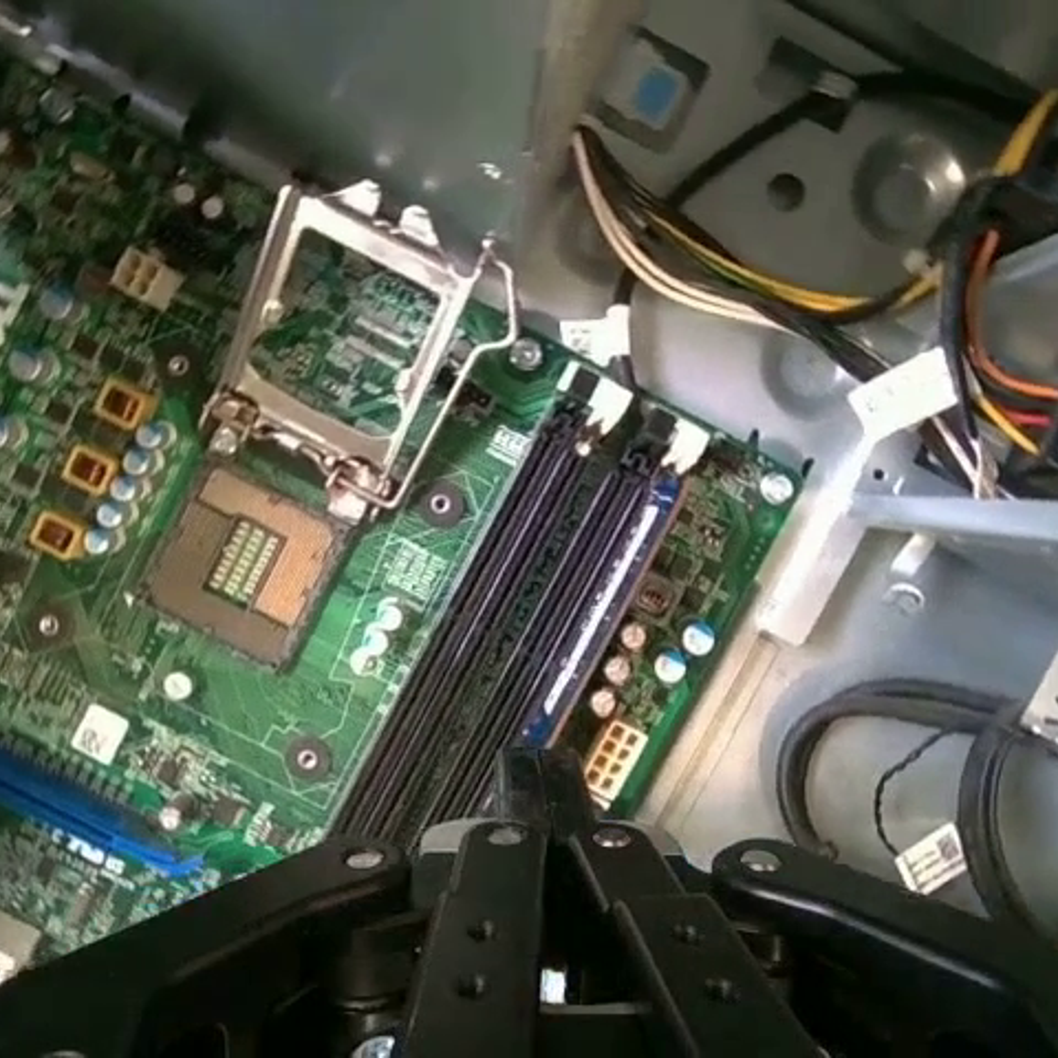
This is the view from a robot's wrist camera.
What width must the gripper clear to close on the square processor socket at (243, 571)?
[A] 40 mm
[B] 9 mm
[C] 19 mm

[A] 40 mm

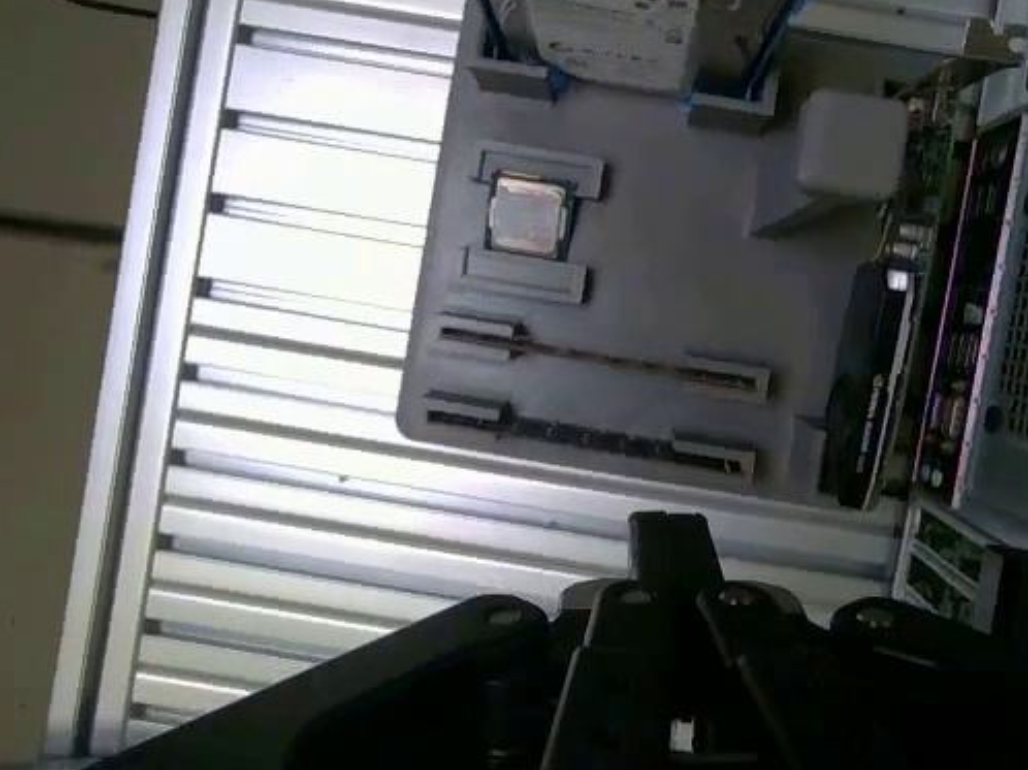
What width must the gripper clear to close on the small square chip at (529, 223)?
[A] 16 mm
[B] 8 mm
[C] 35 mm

[C] 35 mm

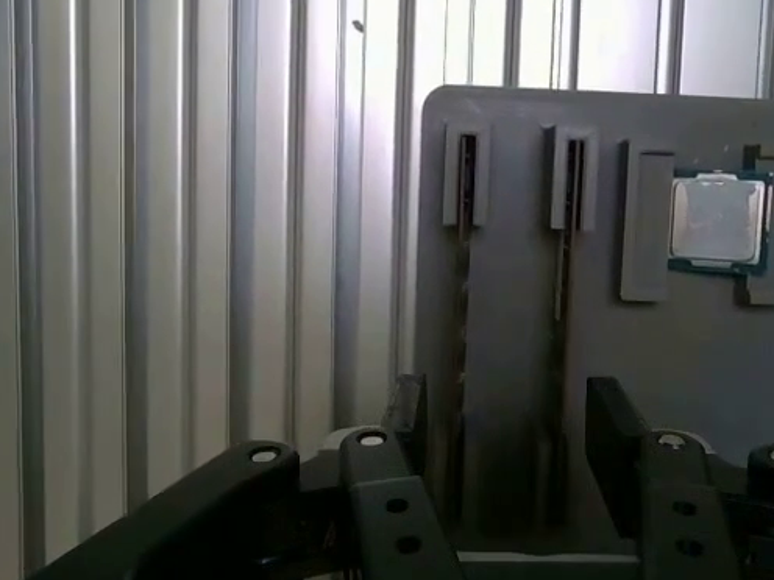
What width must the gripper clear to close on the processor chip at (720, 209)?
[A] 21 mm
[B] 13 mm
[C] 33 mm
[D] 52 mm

[C] 33 mm

